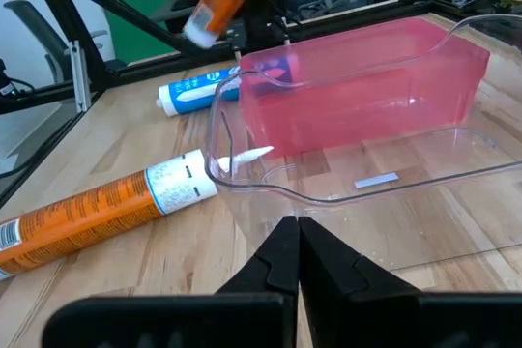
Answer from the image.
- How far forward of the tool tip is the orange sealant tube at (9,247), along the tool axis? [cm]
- Still 12.2 centimetres.
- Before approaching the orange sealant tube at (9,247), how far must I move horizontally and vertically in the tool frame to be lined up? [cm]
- The gripper should go 22.6 centimetres to the left and 9.0 centimetres down.
